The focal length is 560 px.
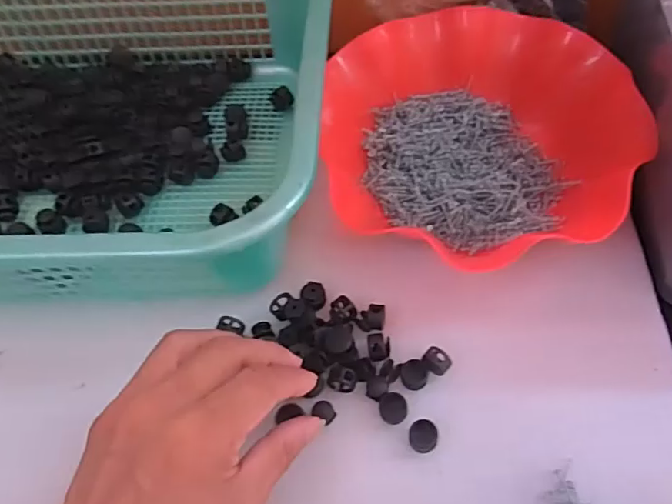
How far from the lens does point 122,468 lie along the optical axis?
9.01 inches

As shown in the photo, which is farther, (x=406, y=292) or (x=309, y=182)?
(x=406, y=292)

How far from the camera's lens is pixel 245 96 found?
49.7cm

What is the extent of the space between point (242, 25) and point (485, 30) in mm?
204

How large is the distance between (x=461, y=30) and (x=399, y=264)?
0.20 meters

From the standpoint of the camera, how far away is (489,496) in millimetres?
295

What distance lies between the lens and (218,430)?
23.0cm

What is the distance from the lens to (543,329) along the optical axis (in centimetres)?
33.7

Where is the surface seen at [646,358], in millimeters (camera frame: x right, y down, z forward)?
(190, 65, 323)

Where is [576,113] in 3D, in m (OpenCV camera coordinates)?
(0.178, -0.102, 0.402)

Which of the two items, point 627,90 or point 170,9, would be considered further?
point 170,9

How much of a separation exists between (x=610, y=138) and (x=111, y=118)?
0.38 meters

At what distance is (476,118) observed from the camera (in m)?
0.43

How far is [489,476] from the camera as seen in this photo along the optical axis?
0.30 metres

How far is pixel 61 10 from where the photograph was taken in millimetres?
501

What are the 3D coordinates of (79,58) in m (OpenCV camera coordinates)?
(-0.220, -0.168, 0.524)

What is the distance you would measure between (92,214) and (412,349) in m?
0.24

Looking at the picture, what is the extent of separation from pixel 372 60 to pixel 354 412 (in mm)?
263

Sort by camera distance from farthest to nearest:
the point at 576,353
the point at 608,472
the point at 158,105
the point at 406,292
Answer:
the point at 158,105 > the point at 406,292 > the point at 576,353 > the point at 608,472

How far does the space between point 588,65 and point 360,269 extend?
8.72 inches

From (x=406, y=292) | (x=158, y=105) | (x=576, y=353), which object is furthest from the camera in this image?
(x=158, y=105)

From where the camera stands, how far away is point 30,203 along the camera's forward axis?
1.452ft

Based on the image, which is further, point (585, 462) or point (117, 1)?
point (117, 1)
